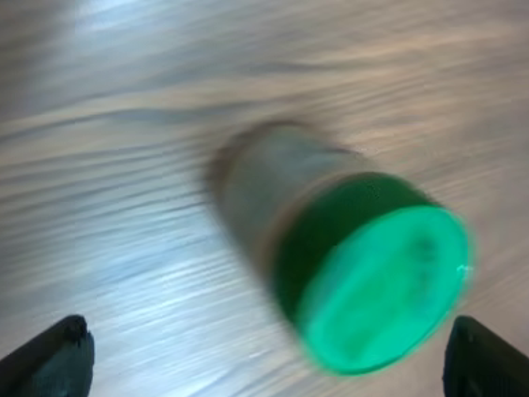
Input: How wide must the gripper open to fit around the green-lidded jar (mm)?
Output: 58 mm
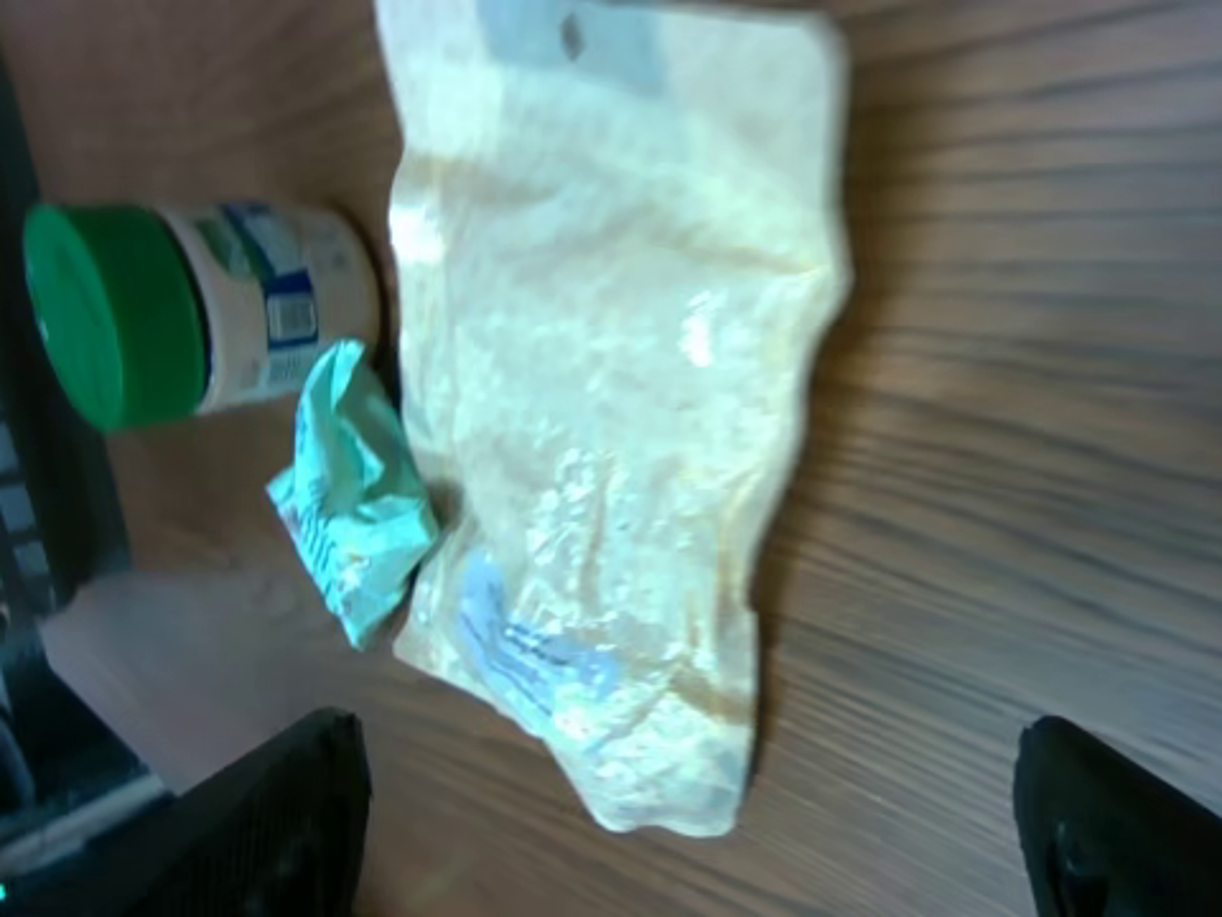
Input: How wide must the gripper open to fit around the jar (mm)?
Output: 62 mm
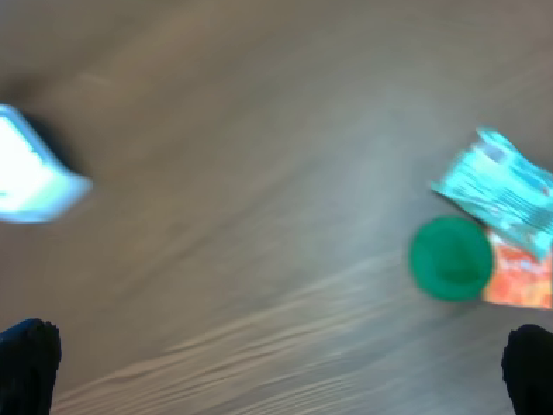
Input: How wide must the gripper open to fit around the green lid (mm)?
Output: 62 mm
